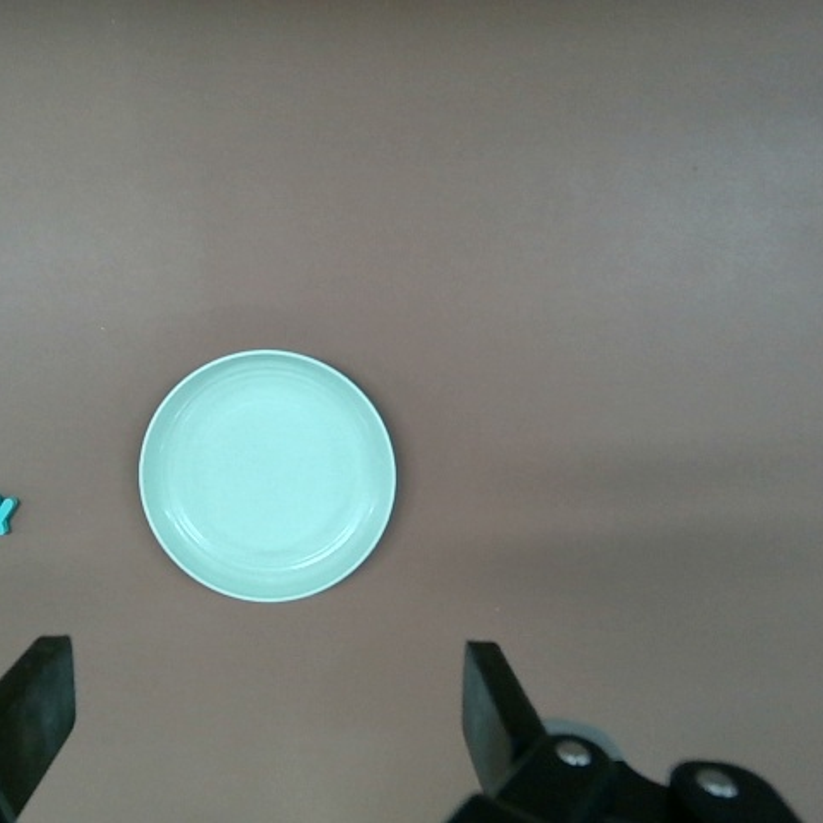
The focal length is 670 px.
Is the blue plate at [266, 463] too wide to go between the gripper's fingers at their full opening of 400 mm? no
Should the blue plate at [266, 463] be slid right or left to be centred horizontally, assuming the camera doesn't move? right
